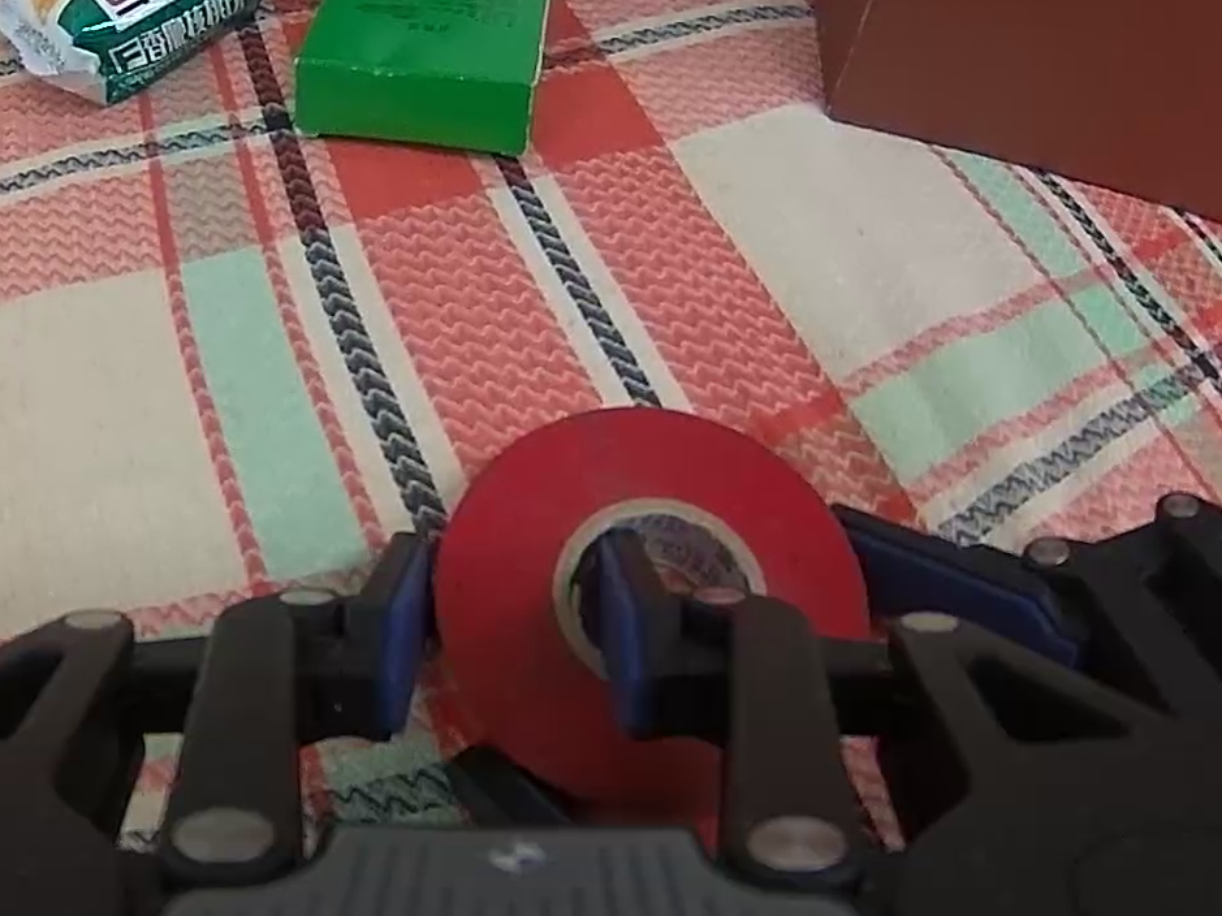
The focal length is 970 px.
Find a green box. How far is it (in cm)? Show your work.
Pixel: (428, 40)
Opposite edges: (306, 32), (543, 57)
Apparent span = sqrt((543 - 306)^2 + (57 - 32)^2) = 238 px
True span ≈ 5.6 cm
Depth = focal length * true span / apparent span = 970 * 5.6 / 238 = 22.8 cm
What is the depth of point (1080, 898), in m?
0.05
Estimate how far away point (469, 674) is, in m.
0.13
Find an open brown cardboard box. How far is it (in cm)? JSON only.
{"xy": [1164, 14], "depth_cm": 18.7}
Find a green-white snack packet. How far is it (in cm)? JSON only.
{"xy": [135, 1], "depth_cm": 21.8}
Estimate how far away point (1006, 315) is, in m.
0.20
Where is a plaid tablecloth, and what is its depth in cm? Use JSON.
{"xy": [18, 405], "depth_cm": 16.9}
